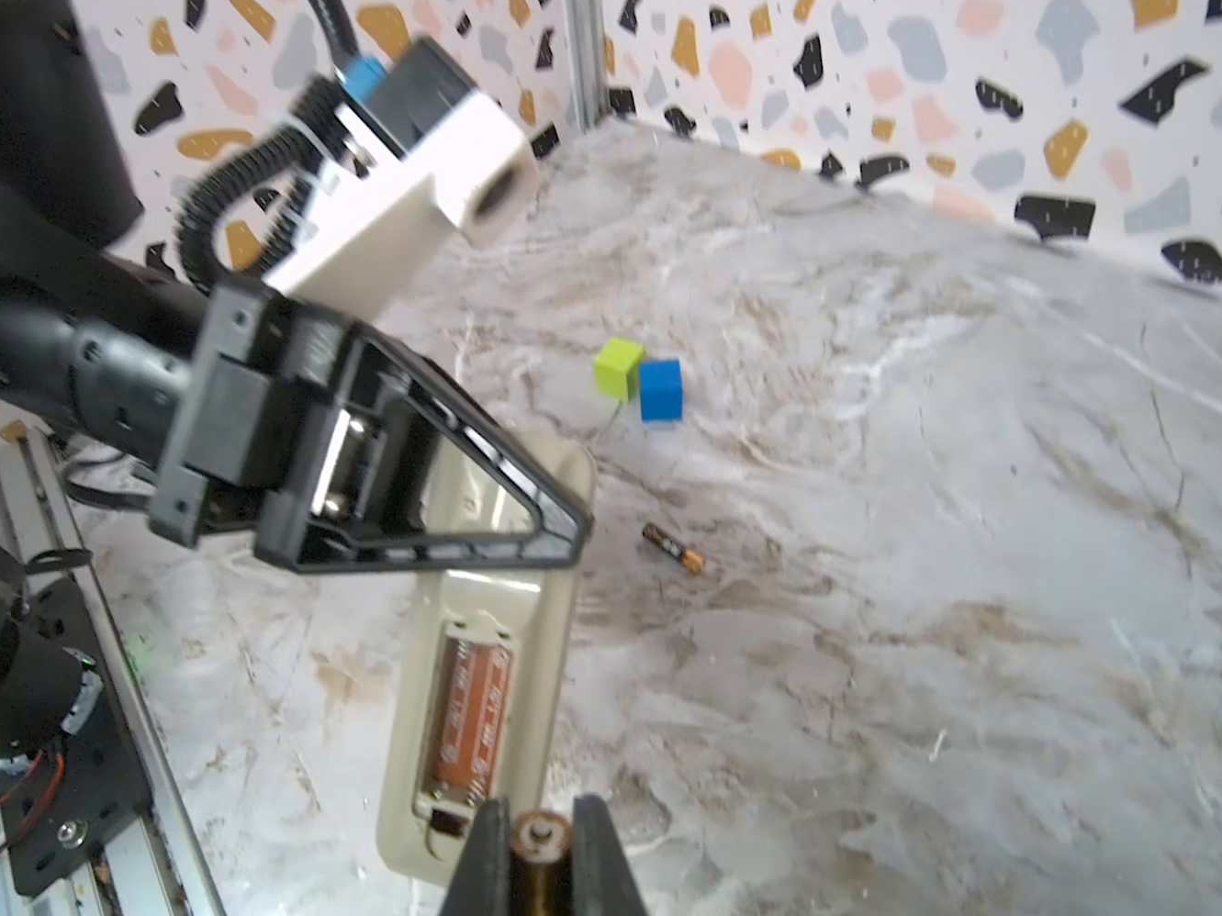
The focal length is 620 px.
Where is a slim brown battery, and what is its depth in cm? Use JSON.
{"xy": [674, 549], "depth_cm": 38.5}
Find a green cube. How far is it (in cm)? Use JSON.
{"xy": [619, 358], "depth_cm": 46.4}
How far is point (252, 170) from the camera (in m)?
0.178
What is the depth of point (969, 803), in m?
0.285
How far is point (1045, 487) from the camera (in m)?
0.374
